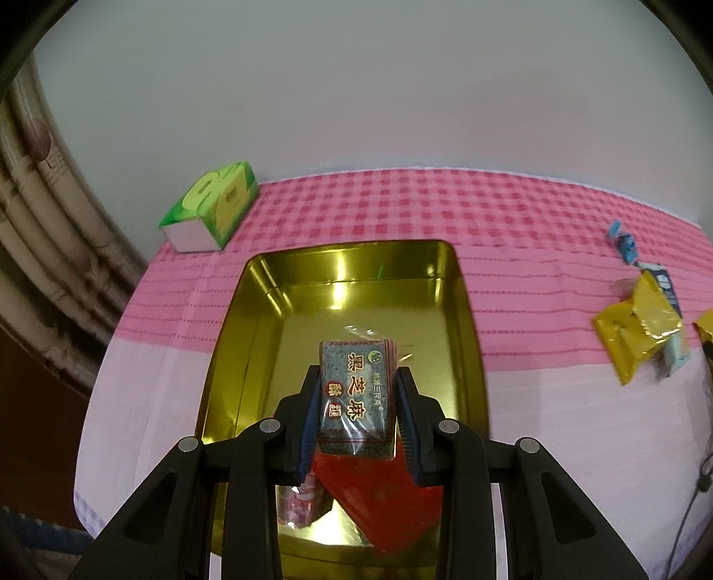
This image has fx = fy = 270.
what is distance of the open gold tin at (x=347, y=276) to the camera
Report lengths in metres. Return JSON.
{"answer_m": 0.247}

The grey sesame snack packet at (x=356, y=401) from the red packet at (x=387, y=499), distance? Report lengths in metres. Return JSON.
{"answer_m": 0.069}

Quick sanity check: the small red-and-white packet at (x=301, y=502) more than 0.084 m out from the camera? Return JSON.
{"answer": true}

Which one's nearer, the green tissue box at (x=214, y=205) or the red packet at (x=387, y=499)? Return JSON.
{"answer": "red packet"}

